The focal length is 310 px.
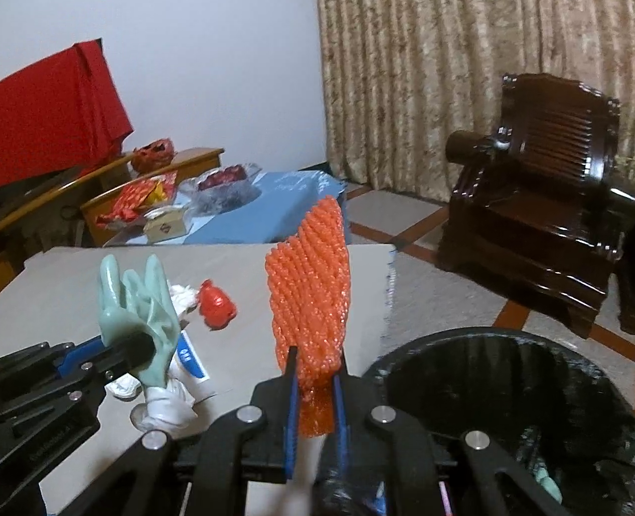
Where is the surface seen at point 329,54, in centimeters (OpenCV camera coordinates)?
(10.0, -172.4, 216.7)

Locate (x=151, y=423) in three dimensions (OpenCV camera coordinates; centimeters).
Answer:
(-10.0, 9.7, 14.3)

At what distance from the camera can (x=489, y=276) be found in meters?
1.248

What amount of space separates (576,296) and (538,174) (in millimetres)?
727

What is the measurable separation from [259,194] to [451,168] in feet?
5.067

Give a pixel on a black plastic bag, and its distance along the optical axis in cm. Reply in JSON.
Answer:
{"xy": [538, 354], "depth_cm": 28.6}

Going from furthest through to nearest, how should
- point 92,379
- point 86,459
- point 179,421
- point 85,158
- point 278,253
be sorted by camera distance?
point 85,158 > point 86,459 > point 278,253 > point 179,421 > point 92,379

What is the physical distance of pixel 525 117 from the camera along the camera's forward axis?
122.9 centimetres

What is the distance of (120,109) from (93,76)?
25.4 cm

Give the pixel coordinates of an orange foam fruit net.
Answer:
(309, 304)

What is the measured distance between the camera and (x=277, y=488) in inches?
8.72

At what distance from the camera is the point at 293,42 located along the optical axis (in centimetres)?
200.4

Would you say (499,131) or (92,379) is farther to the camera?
(499,131)

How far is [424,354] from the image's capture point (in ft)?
1.039

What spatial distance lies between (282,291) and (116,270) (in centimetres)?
10.7

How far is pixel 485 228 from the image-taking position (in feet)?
3.617

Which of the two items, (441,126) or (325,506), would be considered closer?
(325,506)

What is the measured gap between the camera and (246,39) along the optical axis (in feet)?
5.750

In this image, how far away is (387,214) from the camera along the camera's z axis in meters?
1.944
